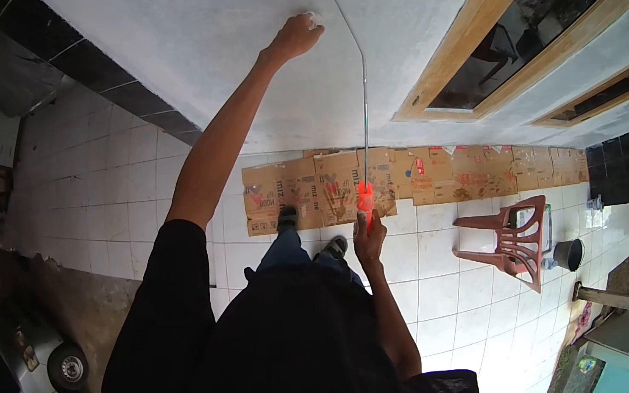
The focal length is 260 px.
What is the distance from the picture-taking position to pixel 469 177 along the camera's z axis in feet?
5.03

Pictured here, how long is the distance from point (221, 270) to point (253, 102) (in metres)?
1.46

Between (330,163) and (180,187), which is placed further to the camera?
(330,163)

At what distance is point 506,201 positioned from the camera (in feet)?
4.99

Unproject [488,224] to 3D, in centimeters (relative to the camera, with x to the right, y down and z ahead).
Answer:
(95.9, 16.7, 120.0)

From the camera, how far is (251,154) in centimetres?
159.9

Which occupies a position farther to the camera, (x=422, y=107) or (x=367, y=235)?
(x=422, y=107)

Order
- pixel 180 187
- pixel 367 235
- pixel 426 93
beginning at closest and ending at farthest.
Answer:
pixel 180 187, pixel 367 235, pixel 426 93

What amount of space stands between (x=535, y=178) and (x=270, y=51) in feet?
7.01

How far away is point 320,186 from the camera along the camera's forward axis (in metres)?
1.57

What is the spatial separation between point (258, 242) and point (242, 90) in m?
1.30

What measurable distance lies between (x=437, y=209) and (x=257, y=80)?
149.6cm

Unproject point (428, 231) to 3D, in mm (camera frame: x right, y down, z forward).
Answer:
(713, 228, 1519)

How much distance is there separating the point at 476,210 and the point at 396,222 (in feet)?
1.92

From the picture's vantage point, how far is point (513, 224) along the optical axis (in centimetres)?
104.7

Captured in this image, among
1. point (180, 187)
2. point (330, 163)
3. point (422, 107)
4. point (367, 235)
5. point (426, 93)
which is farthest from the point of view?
point (330, 163)

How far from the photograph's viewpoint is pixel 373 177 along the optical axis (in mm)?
1552

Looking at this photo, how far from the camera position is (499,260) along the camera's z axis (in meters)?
1.09

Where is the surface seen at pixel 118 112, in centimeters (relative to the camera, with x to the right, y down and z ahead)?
(-177.1, -73.2, 176.9)

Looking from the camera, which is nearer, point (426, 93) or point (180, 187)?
point (180, 187)

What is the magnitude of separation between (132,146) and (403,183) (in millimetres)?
2066

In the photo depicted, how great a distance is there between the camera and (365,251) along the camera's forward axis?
0.52 meters

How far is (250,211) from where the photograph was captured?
61.76 inches
